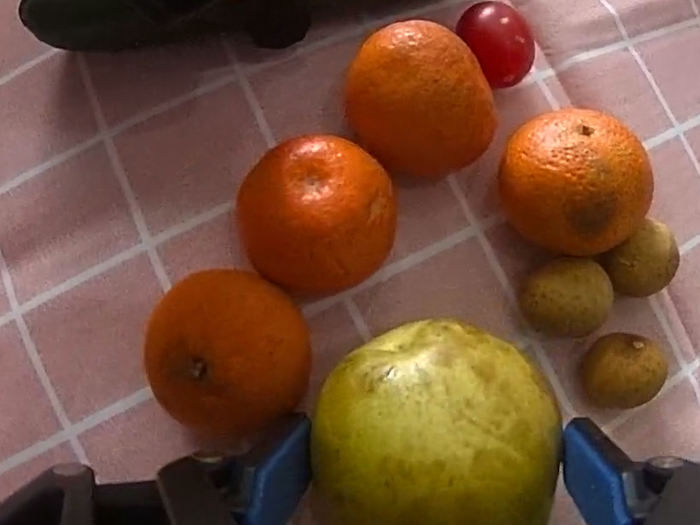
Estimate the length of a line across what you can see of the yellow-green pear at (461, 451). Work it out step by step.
Physical size ≈ 4.9 cm
Opposite edges: (311, 451), (560, 451)
Apparent size = 560 − 311 = 249 px
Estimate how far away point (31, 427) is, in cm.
15.3
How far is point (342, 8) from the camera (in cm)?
19.7
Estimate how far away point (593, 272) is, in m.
0.182
